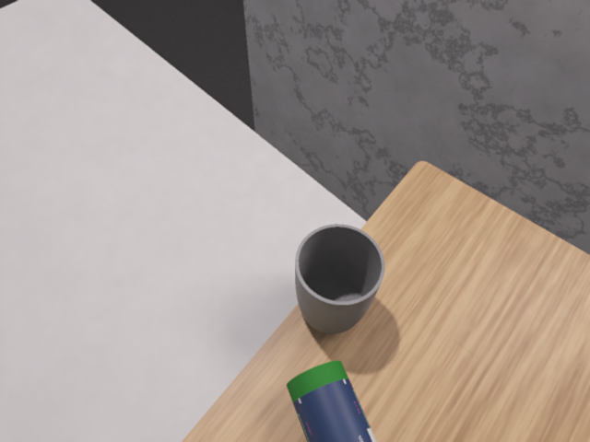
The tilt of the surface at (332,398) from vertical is 84°.
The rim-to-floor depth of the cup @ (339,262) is 0.078 meters.
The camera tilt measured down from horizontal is 59°.
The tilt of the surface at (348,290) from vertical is 90°.
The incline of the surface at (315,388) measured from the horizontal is 15°.
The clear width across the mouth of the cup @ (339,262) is 0.063 meters.
